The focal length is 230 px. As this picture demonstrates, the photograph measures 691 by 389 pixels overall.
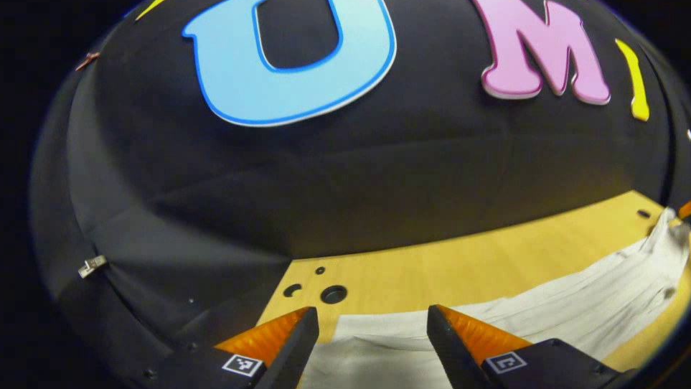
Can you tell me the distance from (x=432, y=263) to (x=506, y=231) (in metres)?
0.204

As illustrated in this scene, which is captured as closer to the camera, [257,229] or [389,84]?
[389,84]

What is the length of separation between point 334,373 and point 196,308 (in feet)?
1.494

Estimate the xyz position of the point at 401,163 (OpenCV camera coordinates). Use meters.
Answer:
(0.084, -0.055, 0.340)

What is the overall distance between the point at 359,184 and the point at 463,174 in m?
0.172

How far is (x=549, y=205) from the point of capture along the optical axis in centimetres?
35.8

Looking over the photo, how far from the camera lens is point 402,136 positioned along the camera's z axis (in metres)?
0.313

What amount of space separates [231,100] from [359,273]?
1.394 feet

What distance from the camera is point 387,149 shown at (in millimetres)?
328

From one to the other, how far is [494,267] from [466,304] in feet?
0.359

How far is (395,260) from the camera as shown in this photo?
0.455 m

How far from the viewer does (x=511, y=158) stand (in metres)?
0.310

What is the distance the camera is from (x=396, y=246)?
476 mm

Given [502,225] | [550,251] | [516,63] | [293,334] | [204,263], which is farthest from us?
[204,263]

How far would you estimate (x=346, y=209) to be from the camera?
1.336ft

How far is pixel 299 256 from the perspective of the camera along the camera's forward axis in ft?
1.704

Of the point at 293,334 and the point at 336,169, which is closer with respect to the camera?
the point at 293,334

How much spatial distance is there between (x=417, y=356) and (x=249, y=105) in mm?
450

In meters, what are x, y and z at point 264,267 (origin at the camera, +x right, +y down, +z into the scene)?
(-0.207, 0.202, 0.524)

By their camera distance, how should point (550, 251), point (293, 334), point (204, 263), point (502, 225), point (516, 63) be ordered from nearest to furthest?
point (293, 334)
point (516, 63)
point (550, 251)
point (502, 225)
point (204, 263)

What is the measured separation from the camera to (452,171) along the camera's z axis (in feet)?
1.113

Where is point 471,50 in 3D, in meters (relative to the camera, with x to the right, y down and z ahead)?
(0.166, -0.235, 0.225)

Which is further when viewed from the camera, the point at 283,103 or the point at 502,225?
the point at 502,225
